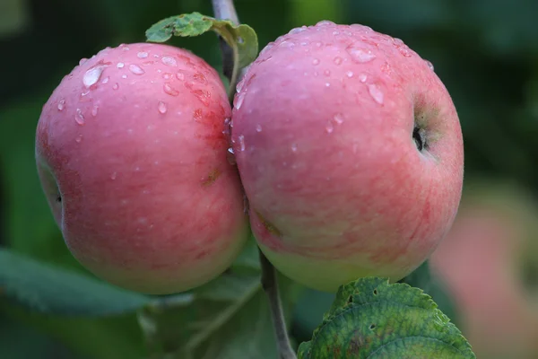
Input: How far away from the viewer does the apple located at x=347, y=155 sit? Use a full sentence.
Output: The depth at the apple located at x=347, y=155 is 12.0 inches.
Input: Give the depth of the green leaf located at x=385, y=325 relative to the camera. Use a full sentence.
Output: Measured from the camera, the green leaf located at x=385, y=325 is 12.6 inches away.
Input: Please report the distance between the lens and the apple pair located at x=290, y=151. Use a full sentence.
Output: Seen from the camera, the apple pair located at x=290, y=151 lies at a depth of 12.1 inches.
